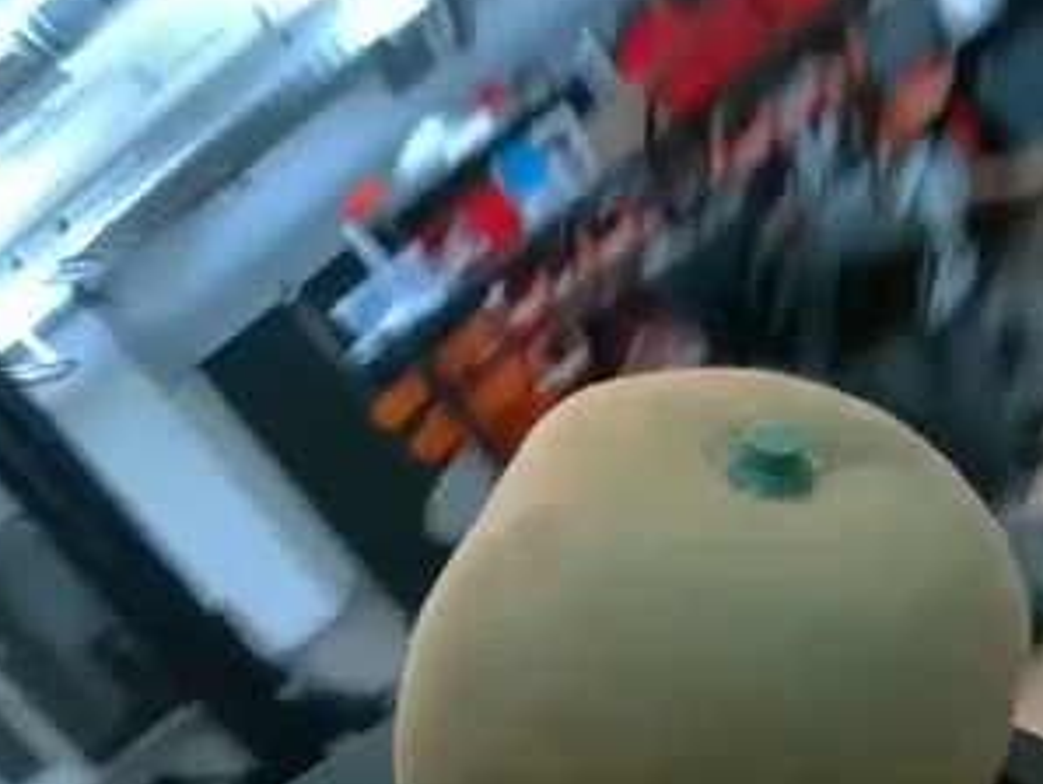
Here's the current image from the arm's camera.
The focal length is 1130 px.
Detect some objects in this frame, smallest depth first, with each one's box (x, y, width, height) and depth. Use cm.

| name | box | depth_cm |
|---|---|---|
| orange storage bin | [469, 354, 73, 104] | 253.1 |
| orange storage bin | [410, 410, 56, 56] | 269.4 |
| orange storage bin | [371, 371, 59, 59] | 272.1 |

